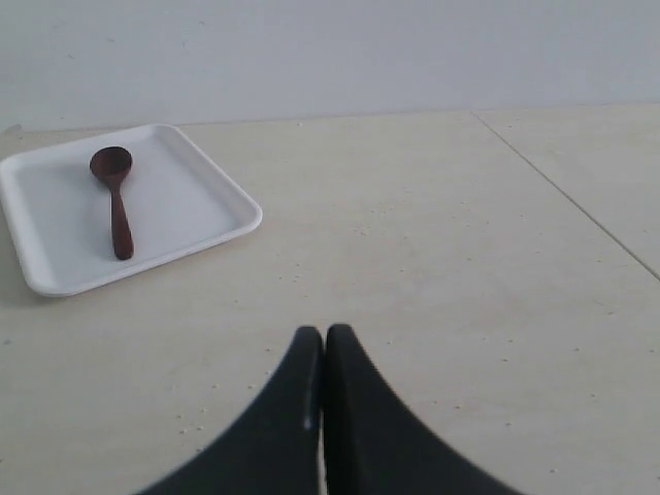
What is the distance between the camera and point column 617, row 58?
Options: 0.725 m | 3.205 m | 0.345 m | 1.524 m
0.725 m

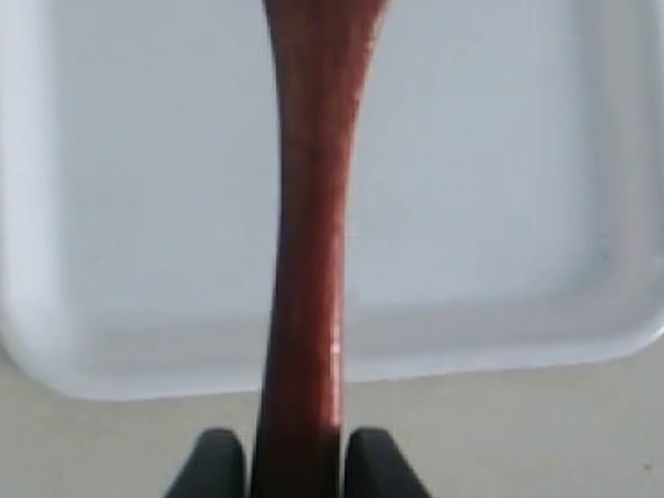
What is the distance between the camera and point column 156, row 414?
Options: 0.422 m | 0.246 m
0.246 m

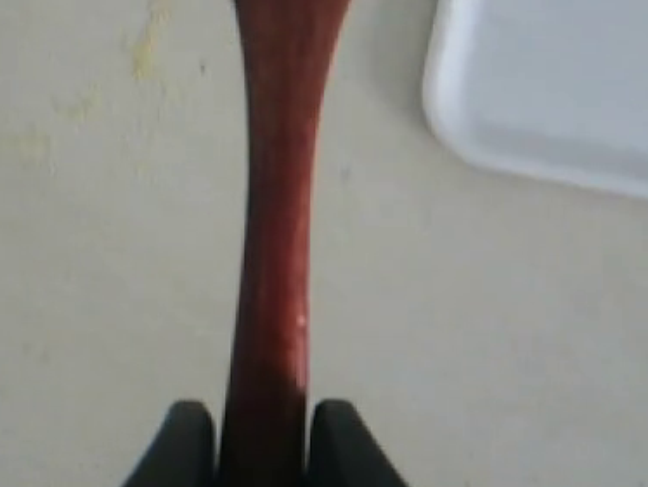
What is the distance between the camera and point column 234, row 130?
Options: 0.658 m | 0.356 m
0.356 m

